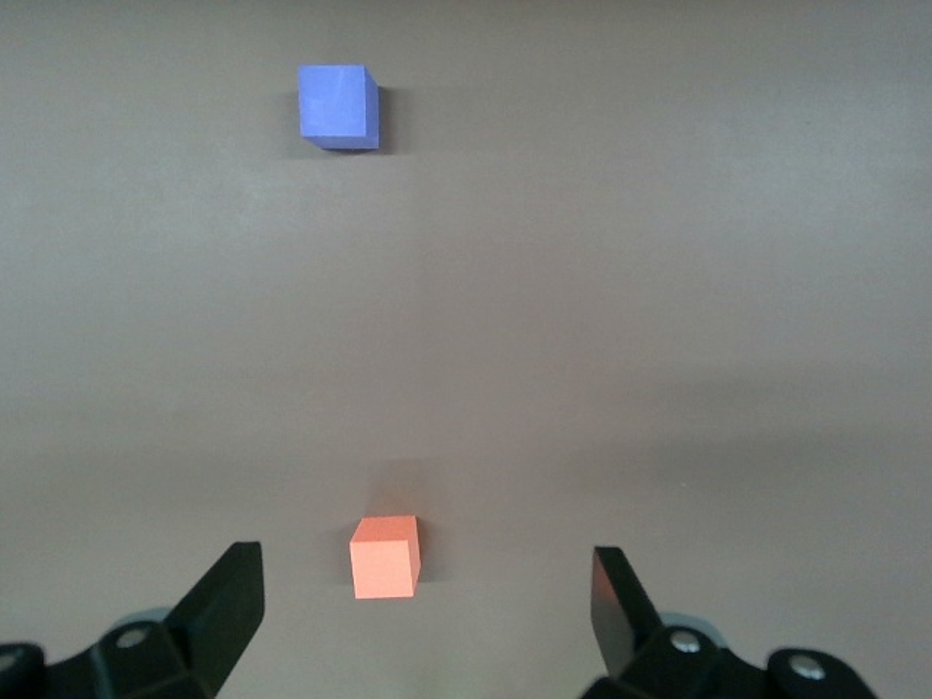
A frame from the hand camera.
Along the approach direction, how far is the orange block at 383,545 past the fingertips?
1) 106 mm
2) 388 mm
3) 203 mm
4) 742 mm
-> 2)
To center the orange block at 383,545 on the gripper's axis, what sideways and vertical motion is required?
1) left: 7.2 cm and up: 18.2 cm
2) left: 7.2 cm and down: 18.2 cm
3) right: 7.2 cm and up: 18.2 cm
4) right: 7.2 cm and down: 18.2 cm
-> 2)
